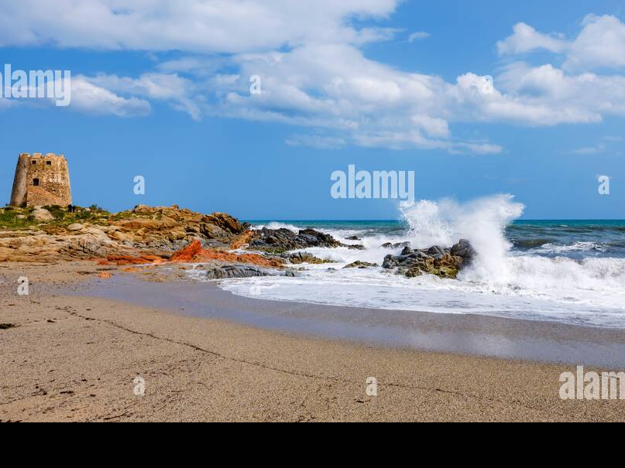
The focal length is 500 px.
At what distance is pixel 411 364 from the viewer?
5.71 metres

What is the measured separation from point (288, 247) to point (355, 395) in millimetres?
25140

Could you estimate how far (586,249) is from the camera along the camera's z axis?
81.0ft

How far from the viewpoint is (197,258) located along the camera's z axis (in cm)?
2101

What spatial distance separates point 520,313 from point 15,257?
1841cm

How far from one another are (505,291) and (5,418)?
1087 cm

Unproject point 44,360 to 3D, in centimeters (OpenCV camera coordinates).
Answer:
(-301, 143, 612)

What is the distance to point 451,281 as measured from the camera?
14.8 m

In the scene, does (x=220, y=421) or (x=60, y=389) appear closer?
(x=220, y=421)

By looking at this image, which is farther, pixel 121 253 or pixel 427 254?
pixel 121 253

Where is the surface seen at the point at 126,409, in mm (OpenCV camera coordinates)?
(-1518, 1457, 4388)

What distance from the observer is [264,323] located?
28.2 feet

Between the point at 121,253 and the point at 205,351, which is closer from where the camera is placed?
the point at 205,351

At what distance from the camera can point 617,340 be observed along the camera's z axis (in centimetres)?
676

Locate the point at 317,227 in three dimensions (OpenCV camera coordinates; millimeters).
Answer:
(1020, -1056, 75000)

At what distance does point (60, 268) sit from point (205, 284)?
6546mm

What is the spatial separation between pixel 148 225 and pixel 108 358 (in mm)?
25003

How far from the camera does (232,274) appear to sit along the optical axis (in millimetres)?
16482

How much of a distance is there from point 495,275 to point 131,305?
10.8 meters

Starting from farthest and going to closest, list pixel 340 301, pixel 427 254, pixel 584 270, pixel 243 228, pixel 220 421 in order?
pixel 243 228 > pixel 427 254 > pixel 584 270 > pixel 340 301 > pixel 220 421

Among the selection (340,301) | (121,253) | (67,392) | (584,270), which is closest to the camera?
(67,392)

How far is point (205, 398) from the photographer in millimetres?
4591

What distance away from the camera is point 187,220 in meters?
35.1
